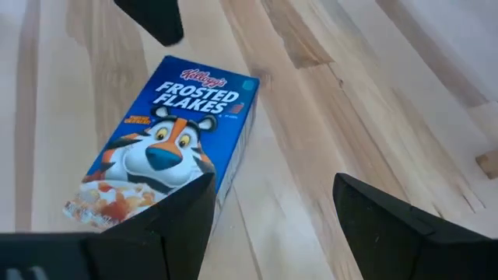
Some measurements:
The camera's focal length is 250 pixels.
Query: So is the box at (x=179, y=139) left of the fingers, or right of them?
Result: left
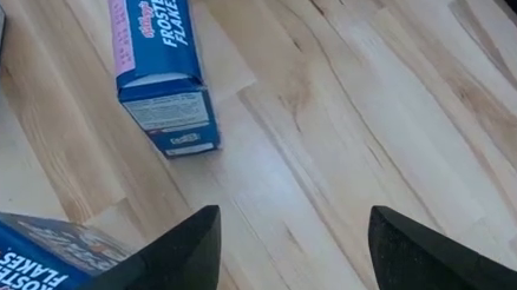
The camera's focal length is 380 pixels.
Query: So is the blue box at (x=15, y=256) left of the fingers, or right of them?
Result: left
